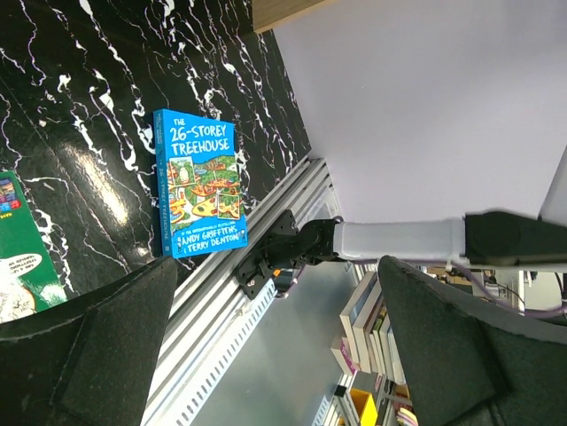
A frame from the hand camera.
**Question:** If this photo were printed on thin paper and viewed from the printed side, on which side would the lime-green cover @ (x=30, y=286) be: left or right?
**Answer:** left

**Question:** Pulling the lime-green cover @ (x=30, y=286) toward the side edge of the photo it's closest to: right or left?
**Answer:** left

